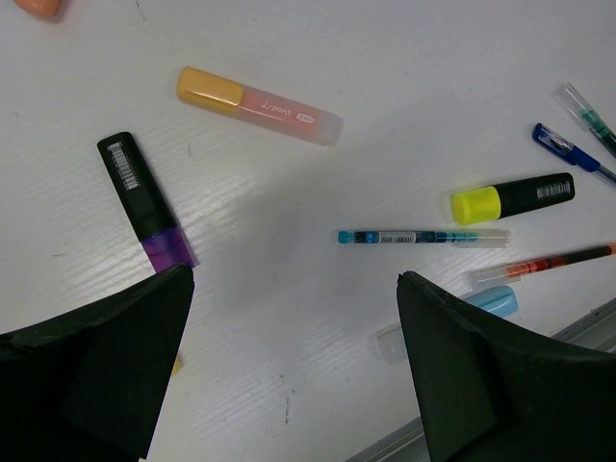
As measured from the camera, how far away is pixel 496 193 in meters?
0.293

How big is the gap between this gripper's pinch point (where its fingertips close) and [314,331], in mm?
154

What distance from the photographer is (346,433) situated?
301 mm

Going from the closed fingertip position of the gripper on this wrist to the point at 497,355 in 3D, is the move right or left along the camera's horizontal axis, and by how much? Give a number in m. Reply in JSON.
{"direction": "right", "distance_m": 0.042}

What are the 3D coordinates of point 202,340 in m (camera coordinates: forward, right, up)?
(0.279, -0.078, -0.078)

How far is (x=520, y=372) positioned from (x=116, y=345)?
8.9 centimetres

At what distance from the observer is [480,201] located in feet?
0.955

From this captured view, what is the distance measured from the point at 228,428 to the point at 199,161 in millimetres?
202

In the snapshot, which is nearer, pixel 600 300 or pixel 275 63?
pixel 275 63

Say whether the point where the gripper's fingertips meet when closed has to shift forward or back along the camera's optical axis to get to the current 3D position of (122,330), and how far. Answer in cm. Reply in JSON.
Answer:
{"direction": "back", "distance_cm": 5.3}

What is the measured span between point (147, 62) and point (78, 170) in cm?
9.0

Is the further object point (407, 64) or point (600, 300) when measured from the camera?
point (600, 300)

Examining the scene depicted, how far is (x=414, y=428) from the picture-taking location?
1.017 ft

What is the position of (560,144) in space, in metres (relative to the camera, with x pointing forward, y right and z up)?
(0.309, 0.209, 0.074)

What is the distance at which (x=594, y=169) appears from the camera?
31.4 cm

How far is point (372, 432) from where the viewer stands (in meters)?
0.304

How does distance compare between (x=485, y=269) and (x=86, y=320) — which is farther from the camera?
(x=485, y=269)

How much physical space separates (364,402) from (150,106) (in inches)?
10.89

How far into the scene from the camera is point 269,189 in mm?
281

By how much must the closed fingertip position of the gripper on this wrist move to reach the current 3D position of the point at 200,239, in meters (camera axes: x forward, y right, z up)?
(0.126, -0.072, 0.013)

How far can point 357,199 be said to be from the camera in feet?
0.956

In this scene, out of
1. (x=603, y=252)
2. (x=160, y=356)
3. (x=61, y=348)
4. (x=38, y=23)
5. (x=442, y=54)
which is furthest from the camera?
(x=603, y=252)

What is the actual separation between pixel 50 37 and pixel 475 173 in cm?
32.6

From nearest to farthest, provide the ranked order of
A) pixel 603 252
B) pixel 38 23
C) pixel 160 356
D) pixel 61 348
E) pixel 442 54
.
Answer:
pixel 61 348, pixel 160 356, pixel 38 23, pixel 442 54, pixel 603 252

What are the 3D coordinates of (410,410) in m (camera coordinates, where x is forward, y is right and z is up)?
(0.308, 0.084, -0.145)

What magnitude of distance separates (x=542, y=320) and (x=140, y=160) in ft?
1.136

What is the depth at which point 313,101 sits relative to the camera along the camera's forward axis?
0.282 m
